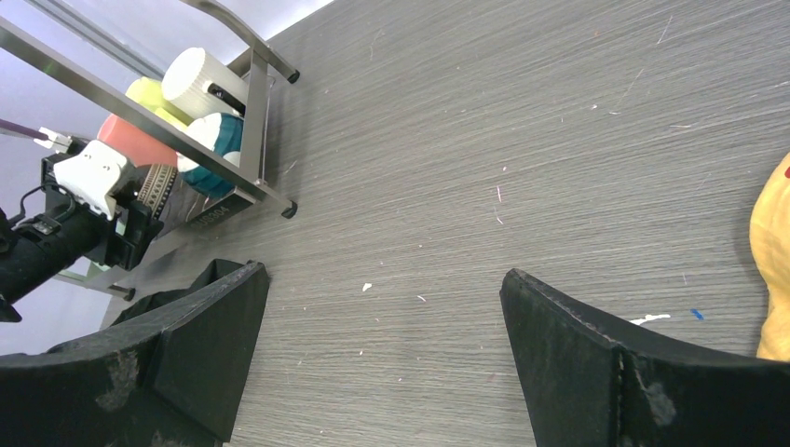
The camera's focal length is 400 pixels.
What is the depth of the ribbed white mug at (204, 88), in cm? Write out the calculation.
Real size ≈ 8.2 cm
Edge pixels: (186, 113), (223, 65)
Size in pixels = √((223 - 186)² + (113 - 65)²) = 61 px
Depth = focal length × real size / size in pixels = 400 × 8.2 / 61 = 53.8 cm
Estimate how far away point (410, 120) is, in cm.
45.6
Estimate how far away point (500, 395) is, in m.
0.287
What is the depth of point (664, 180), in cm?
28.1
